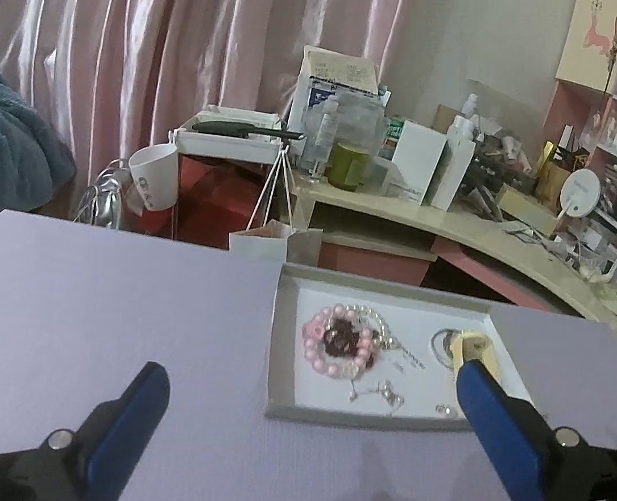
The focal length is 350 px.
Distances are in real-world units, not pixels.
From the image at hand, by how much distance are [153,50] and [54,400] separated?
2.961 feet

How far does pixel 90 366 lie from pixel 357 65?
0.848 m

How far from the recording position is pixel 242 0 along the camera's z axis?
74.0 centimetres

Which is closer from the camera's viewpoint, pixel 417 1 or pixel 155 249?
pixel 155 249

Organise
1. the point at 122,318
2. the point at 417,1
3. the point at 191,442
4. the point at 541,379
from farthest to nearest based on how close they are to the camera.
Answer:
the point at 417,1 > the point at 541,379 > the point at 122,318 > the point at 191,442

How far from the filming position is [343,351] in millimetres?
329

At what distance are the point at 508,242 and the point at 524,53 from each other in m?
0.743

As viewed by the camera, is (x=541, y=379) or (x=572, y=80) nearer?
(x=541, y=379)

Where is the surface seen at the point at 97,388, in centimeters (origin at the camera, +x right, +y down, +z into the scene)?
(-17.1, 10.9, 22.9)

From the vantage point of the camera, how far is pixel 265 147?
0.627m

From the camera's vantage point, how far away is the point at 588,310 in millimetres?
611

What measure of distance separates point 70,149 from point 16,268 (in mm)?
802

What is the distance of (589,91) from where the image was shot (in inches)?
32.77

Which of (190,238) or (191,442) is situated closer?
(191,442)

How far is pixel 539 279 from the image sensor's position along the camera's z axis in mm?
691

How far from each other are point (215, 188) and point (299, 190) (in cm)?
19.1

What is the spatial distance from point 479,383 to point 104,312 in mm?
329

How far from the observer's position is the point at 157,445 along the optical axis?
0.207m

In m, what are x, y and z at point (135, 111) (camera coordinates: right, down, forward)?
(-0.492, -0.401, 0.853)

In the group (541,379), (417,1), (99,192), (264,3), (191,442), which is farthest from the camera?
(417,1)

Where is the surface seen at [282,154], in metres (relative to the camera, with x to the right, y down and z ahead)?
(-0.049, -0.180, 0.634)

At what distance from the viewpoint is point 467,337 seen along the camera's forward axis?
1.120 feet

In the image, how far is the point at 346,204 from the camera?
2.354 feet
